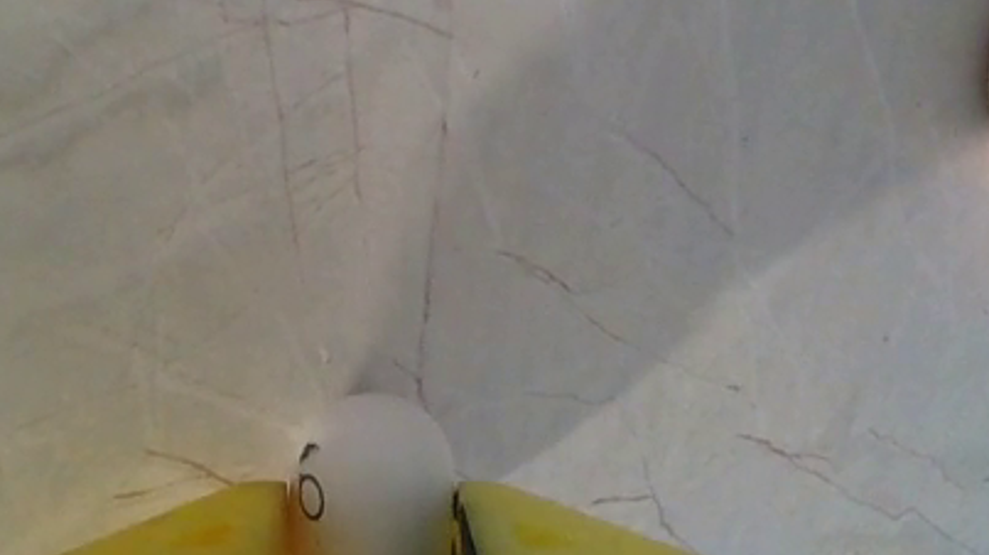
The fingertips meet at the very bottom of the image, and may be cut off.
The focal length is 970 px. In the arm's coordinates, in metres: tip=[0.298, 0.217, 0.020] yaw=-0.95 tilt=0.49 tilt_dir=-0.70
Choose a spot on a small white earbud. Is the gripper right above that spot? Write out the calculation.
Small white earbud: at (374, 507)
Spot straight below the gripper: (372, 534)
Gap right in the picture ≈ -0.003 m
Gap up in the picture ≈ 0.008 m
Picture right, in the arm's axes = (cos(yaw), sin(yaw)) = (cos(-0.95), sin(-0.95)) = (0.582, -0.813)
Picture up, in the arm's axes = (-sin(yaw), cos(yaw)) = (0.813, 0.582)
Move = gap right × picture right + gap up × picture up = -0.003 × (0.582, -0.813) + 0.008 × (0.813, 0.582) = (0.005, 0.007) m
Goal = tip + move = (0.298, 0.217) + (0.005, 0.007) = (0.303, 0.224) m
Distance to move = √(0.005² + 0.007²) = 0.009 m
Lined up (within 0.02 m)? 0.009 < 0.02, so yes
